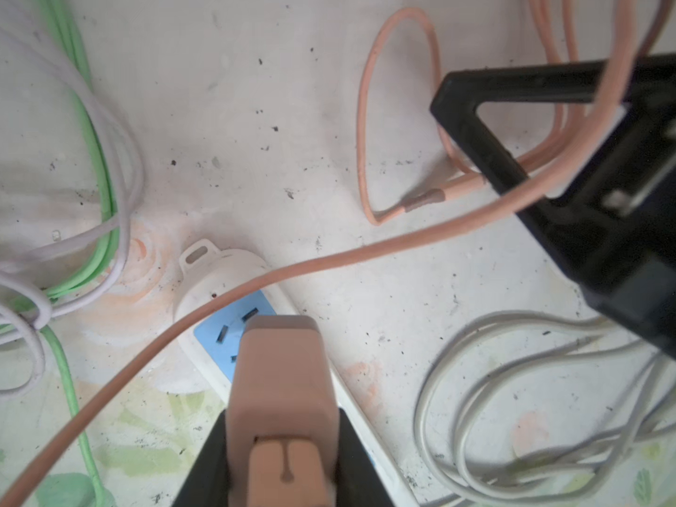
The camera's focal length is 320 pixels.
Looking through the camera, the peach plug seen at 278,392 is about 7.3 centimeters away.
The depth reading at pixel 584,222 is 11.4 centimeters.
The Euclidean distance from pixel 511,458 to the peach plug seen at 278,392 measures 27.3 centimeters.
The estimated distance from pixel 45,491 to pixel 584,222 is 26.2 centimeters.
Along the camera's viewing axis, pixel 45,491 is 14.3 centimeters out.
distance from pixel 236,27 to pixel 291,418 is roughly 15.2 centimeters
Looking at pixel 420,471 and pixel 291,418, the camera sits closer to pixel 291,418.
